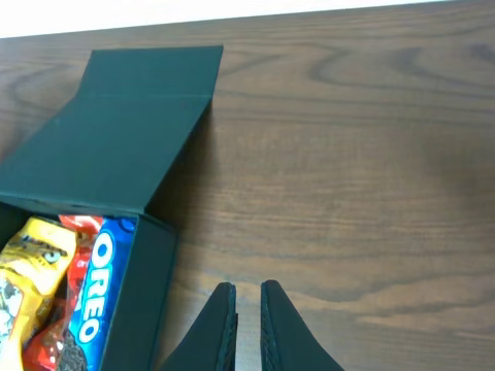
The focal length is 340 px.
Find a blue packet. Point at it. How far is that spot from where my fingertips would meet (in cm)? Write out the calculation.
Where the fingertips would meet: pixel (242, 306), depth ≈ 9.5 cm
Blue packet: pixel (85, 340), depth ≈ 25.9 cm
Forward = object depth - fingertip depth = 25.9 - 9.5 = 16.4 cm
Right of the fingertips ≈ -12.3 cm
Down from the fingertips ≈ 8.8 cm
Straight-line distance = √(forward² + right² + down²) = √(16.4² + (-12.3)² + 8.8²) = 22.3 cm
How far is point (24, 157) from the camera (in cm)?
35.9
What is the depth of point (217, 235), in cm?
34.4
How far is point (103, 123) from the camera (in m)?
0.386
